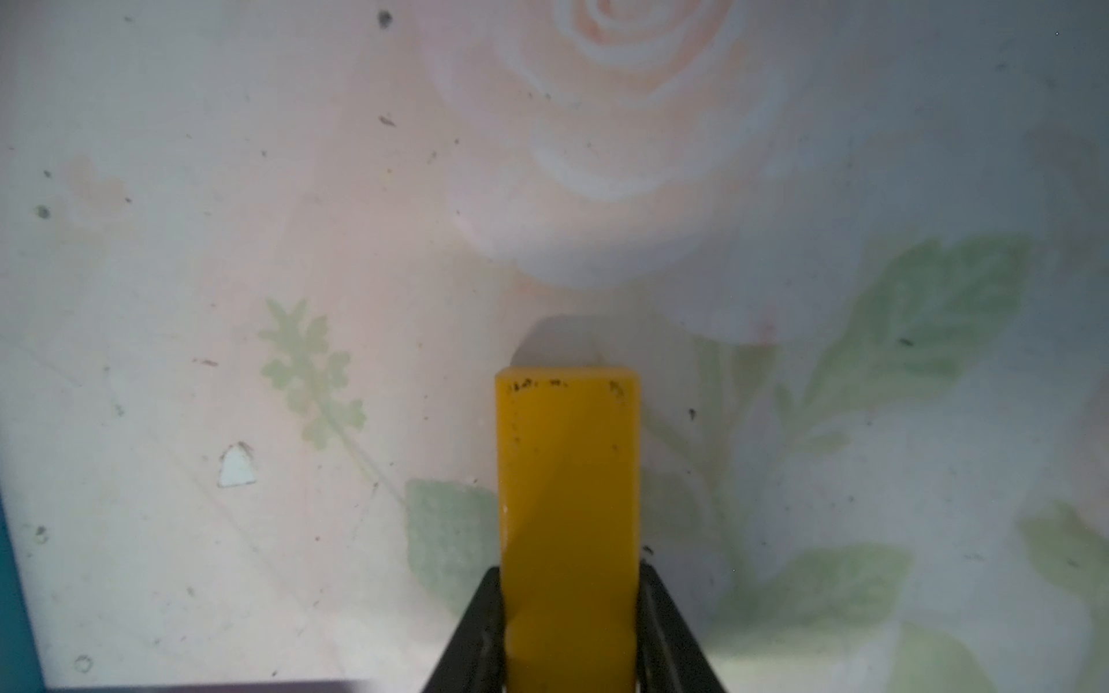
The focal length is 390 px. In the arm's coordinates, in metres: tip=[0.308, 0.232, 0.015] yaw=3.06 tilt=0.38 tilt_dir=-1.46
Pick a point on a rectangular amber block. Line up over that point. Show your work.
Rectangular amber block: pixel (567, 480)
Going straight down, the gripper lands at: (574, 578)
Offset right in the image ≈ -0.001 m
Offset up in the image ≈ 0.029 m
Image right, in the arm's axes = (cos(yaw), sin(yaw)) = (cos(3.06), sin(3.06)) = (-0.997, 0.082)
Image up, in the arm's axes = (-sin(yaw), cos(yaw)) = (-0.082, -0.997)
Move = offset right · image right + offset up · image up = -0.001 · (-0.997, 0.082) + 0.029 · (-0.082, -0.997) = (-0.001, -0.029) m
New position = tip + move = (0.308, 0.232) + (-0.001, -0.029) = (0.307, 0.203) m
Distance to move = √((-0.001)² + (-0.029)²) = 0.029 m
Lined up already (within 0.02 m)? 0.029 ≥ 0.02, so no
